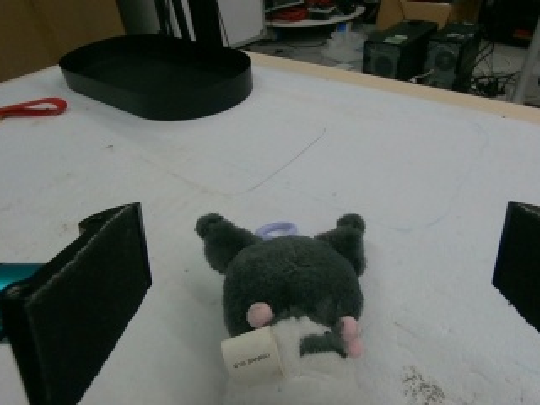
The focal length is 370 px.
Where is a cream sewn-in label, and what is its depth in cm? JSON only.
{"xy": [250, 351], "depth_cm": 12.1}
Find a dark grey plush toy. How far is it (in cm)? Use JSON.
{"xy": [296, 274], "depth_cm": 15.2}
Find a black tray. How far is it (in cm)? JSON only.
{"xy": [171, 80], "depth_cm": 47.8}
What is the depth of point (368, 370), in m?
0.169
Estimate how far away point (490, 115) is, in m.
0.349
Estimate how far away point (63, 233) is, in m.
0.258
